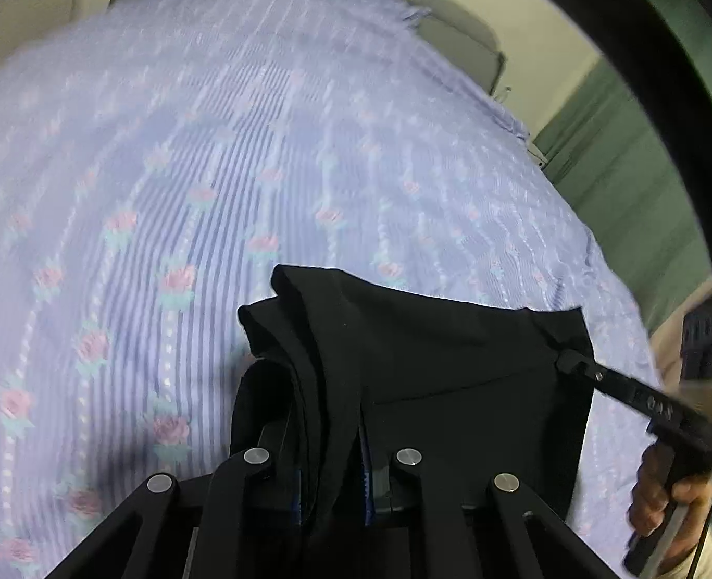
Between the point at 136,186 and the point at 102,101, which is nearer the lens?
The point at 136,186.

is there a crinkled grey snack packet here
Nope.

Point to the bed, then give the depth in centimetres. Don't guess: give "n/a" if it isn't shown.
127,181, 19.0 cm

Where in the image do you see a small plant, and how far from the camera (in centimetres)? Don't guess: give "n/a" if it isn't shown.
n/a

